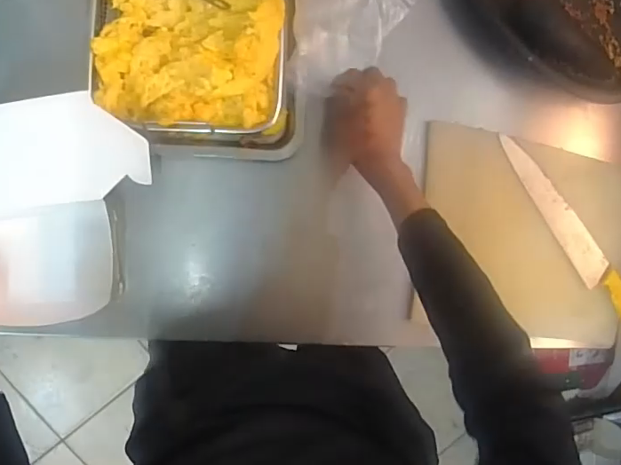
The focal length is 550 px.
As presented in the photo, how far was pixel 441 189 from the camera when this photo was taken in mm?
671

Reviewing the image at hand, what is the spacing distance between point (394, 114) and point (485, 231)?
0.205 m

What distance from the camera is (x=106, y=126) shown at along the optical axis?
54.5cm

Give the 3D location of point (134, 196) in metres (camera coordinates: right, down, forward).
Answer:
(-0.203, -0.044, 0.616)

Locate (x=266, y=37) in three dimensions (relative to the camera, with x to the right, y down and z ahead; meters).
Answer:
(-0.038, -0.213, 0.572)

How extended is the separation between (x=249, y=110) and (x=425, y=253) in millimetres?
245

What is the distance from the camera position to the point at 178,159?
621mm

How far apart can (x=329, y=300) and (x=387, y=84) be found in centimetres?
26.6

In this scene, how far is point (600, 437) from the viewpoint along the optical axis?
134.6 cm

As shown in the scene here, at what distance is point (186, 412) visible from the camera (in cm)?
43.4

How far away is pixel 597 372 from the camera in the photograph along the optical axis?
52.33 inches

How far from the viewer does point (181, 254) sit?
0.633 m

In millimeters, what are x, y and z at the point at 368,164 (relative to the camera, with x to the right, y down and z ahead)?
(62, -71, 567)

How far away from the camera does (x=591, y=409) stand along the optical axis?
4.472ft

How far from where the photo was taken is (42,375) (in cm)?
137.2

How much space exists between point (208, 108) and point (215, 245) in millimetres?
161
